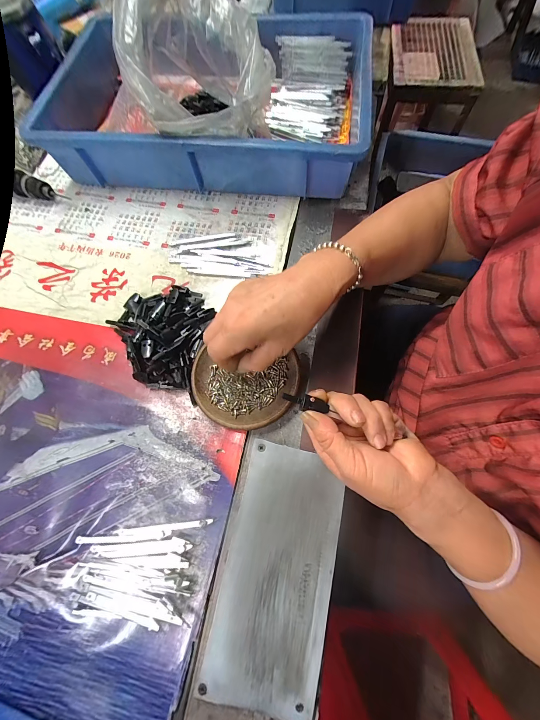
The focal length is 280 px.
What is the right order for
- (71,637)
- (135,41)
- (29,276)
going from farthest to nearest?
(29,276)
(135,41)
(71,637)

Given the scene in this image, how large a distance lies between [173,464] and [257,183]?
1.211 feet

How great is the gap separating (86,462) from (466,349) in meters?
0.39

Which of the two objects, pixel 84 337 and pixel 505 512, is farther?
pixel 84 337

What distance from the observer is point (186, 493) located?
27.7cm

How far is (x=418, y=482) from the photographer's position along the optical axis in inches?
8.50

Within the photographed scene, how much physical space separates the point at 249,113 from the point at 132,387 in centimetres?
34.4

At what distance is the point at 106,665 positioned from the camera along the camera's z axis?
9.22 inches

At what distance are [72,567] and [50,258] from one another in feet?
1.23

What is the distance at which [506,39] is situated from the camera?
5.588ft

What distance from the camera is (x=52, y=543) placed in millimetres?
268

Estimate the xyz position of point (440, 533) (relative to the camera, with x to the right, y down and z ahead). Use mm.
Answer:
(135, 138, 216)

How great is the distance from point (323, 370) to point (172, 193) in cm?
34.0

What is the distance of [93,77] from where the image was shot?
0.44 meters

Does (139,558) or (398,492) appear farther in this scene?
(139,558)

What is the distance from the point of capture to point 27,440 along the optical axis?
0.30 meters

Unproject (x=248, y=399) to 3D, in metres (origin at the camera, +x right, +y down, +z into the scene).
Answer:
(-0.023, 0.043, 0.298)

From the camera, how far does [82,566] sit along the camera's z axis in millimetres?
261

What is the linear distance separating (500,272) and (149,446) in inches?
13.99

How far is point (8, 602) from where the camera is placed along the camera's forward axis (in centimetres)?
25.4

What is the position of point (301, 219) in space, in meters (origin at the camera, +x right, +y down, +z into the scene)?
(0.044, -0.191, 0.382)

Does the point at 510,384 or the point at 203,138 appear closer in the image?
the point at 510,384

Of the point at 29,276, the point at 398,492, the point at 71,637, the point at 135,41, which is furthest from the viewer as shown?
the point at 29,276
